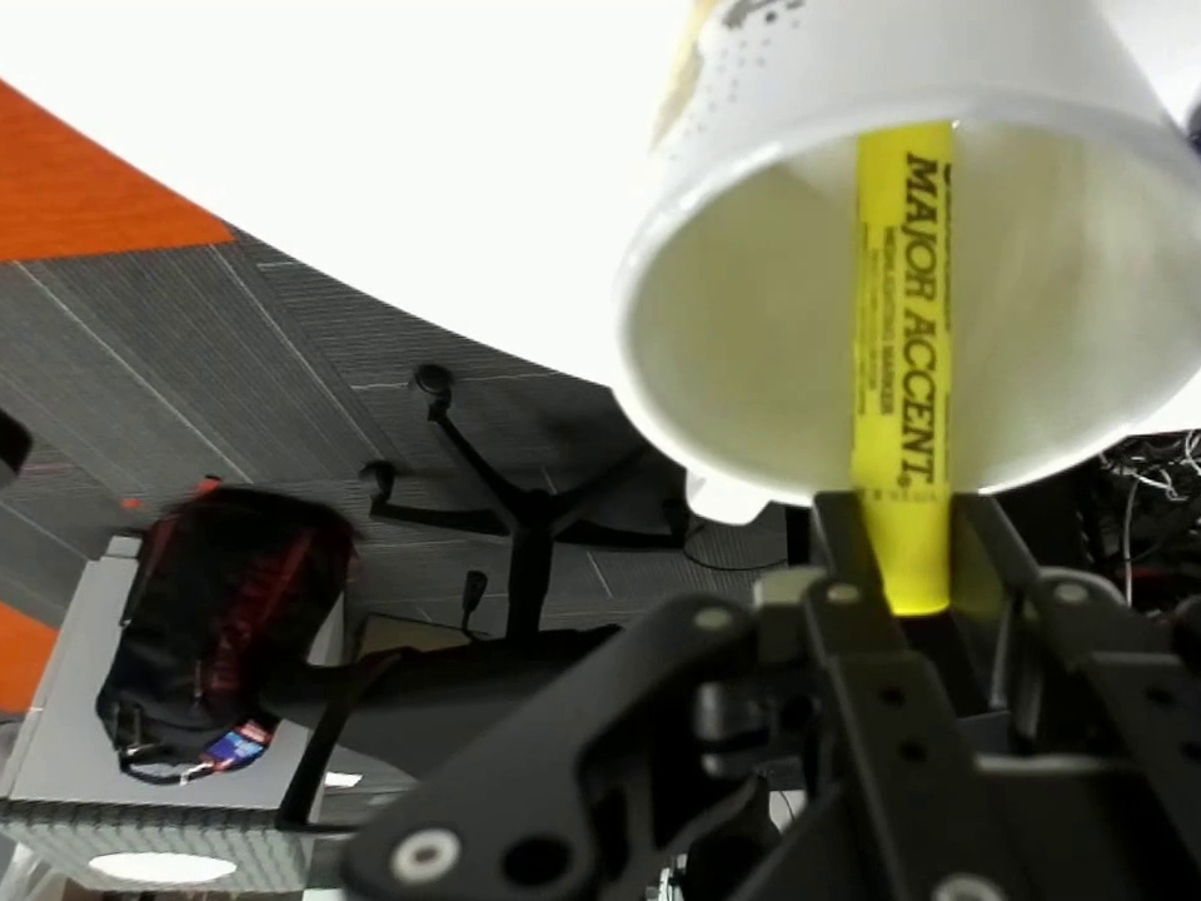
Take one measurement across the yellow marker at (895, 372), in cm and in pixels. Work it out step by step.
Physical size ~ 1.7 cm
Edges: (853, 372), (951, 372)
Apparent size = 951 - 853 = 98 px
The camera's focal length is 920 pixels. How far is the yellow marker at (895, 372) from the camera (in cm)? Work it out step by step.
Distance = focal length * physical size / apparent size = 920 * 1.7 / 98 = 16.0 cm
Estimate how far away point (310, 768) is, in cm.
125.0
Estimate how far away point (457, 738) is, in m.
1.438
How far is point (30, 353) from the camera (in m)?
1.467
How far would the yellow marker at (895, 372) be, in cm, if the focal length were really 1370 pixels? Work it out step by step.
Distance = focal length * physical size / apparent size = 1370 * 1.7 / 98 = 23.8 cm
